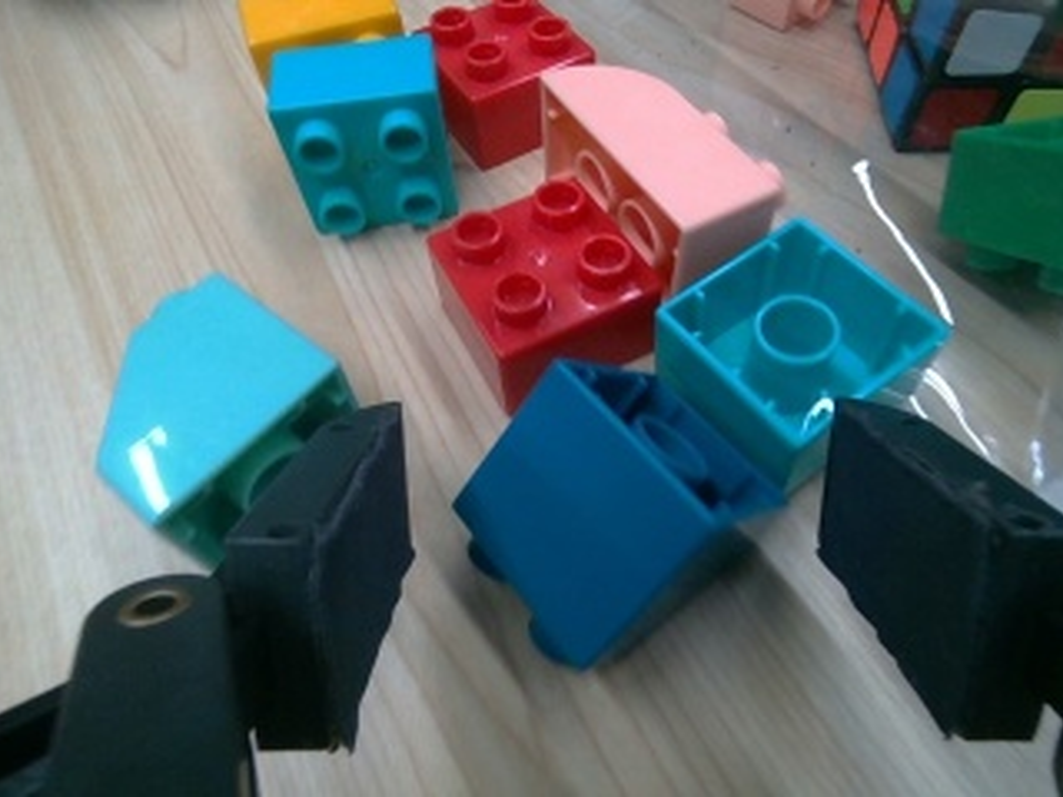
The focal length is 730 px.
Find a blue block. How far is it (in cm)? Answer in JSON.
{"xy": [609, 493], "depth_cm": 9.2}
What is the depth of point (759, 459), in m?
0.109
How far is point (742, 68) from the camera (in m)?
0.184
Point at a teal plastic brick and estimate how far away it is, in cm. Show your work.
Location: (353, 97)
Endpoints: (347, 45), (372, 222)
Size in the image = √((372 - 347)² + (222 - 45)²) = 179 px
Actual size ≈ 3.4 cm
Depth = focal length × actual size / size in the image = 730 × 3.4 / 179 = 13.9 cm
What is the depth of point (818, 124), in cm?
17.1
